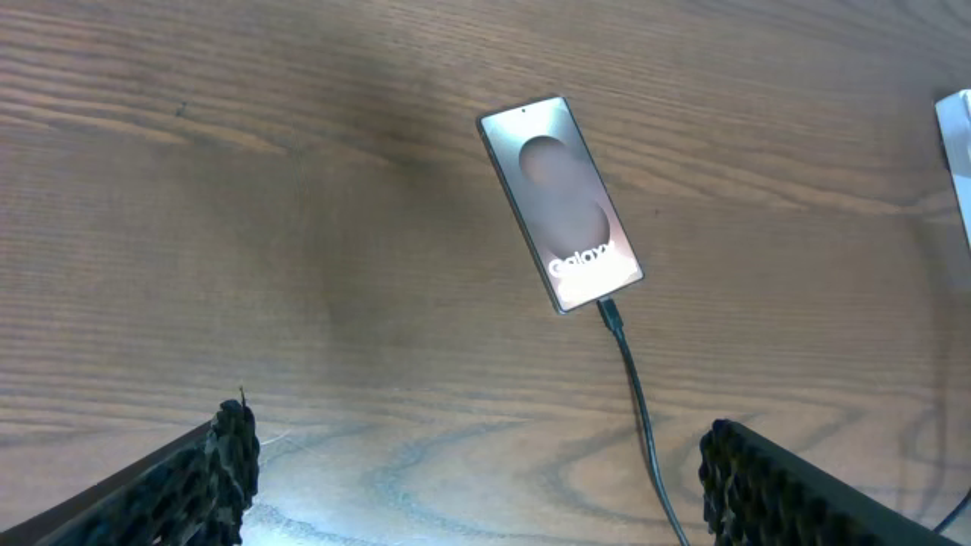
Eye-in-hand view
In real life, the phone @ [584, 258] is about 161 mm long.
The camera sees the phone @ [584, 258] at a depth of 373 mm.
